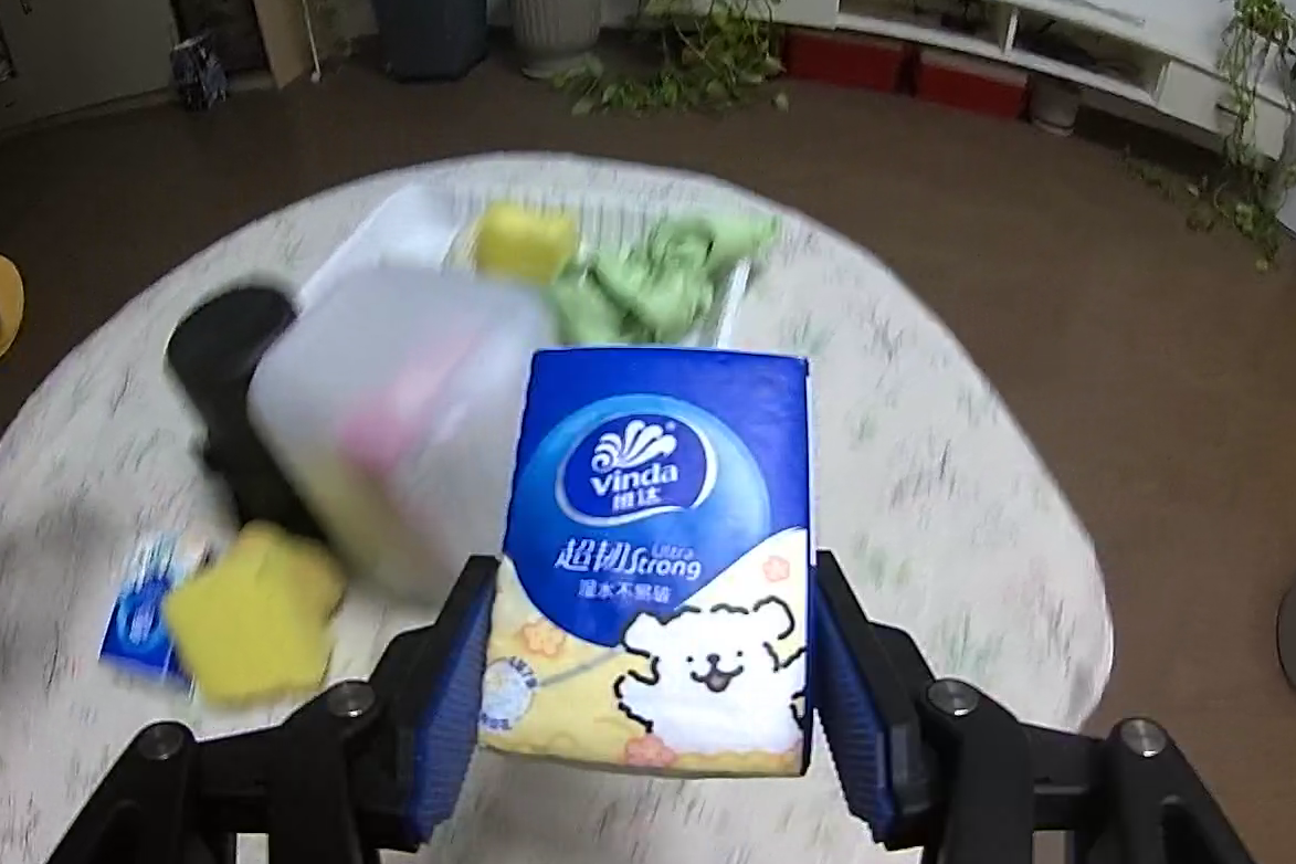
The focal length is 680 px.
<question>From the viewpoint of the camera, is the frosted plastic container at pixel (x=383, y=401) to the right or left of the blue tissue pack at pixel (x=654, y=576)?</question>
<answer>left</answer>
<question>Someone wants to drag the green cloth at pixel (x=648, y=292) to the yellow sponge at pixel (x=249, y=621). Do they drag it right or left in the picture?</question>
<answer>left</answer>
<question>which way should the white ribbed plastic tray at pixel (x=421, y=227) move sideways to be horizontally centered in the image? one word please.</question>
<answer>right</answer>
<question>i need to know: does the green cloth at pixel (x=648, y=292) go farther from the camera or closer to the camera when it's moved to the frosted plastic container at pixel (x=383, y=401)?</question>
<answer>closer</answer>
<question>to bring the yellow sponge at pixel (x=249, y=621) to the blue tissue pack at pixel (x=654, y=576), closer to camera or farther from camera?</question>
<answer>closer</answer>
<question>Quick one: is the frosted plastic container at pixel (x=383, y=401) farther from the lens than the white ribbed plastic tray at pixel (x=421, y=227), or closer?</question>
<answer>closer</answer>
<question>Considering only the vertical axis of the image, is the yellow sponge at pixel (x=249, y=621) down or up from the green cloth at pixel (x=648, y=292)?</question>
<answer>down</answer>
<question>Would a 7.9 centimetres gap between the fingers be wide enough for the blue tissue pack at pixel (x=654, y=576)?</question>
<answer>yes</answer>
